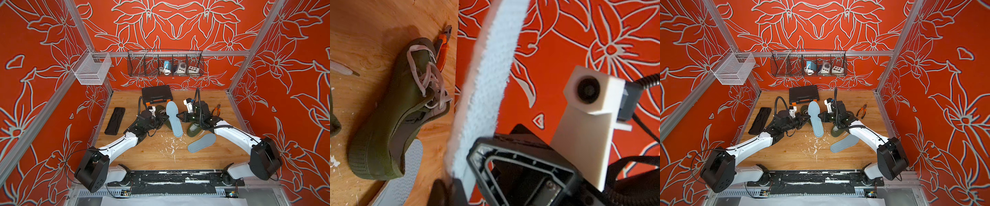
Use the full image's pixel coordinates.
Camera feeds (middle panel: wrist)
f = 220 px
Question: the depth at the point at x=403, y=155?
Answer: 12 inches

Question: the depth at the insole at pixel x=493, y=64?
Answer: 4 inches

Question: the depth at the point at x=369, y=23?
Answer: 11 inches

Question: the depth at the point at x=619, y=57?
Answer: 28 inches

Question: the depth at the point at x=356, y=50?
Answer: 11 inches

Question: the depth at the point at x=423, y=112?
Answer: 14 inches

